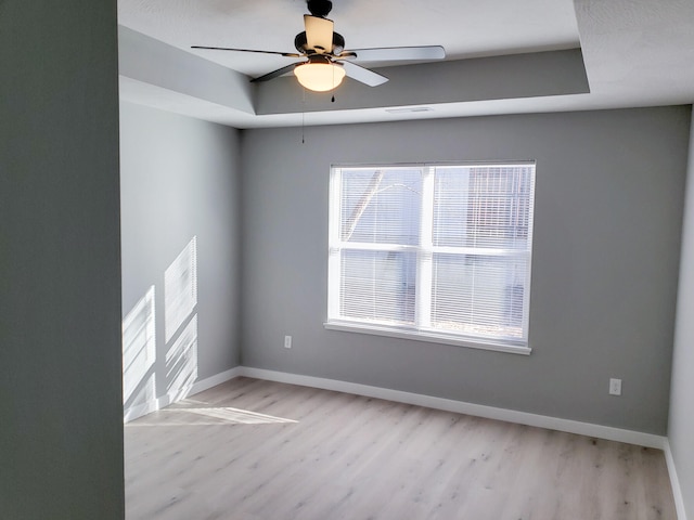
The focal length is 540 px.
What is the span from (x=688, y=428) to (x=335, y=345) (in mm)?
2882

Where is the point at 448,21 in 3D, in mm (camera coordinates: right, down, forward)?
(558, -1315, 2990)

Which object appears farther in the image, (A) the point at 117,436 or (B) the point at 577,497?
(B) the point at 577,497

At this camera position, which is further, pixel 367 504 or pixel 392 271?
pixel 392 271

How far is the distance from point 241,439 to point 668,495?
9.03 feet

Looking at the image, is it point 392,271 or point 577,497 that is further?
point 392,271

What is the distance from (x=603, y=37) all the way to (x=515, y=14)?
831mm

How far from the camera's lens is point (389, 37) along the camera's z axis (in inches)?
129

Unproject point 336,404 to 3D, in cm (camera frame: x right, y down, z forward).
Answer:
(-9, 124, 466)

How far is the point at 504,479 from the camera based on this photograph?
3.38 m

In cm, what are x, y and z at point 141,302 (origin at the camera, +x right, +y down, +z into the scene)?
(-160, 33, 424)

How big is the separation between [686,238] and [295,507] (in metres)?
2.88

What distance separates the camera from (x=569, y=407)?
13.5ft

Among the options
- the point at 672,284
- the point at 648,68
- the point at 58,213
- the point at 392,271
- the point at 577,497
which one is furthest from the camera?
the point at 392,271

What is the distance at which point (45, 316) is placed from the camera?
2.98ft

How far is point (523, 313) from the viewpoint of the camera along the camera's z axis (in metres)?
4.28

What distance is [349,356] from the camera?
4.97 meters

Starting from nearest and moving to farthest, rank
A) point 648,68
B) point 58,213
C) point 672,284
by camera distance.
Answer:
point 58,213 < point 648,68 < point 672,284

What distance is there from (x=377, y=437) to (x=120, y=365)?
3214mm

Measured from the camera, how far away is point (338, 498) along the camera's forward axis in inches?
123

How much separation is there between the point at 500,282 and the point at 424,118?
1470 millimetres

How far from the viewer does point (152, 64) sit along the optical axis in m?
3.41

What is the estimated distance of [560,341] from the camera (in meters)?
4.11
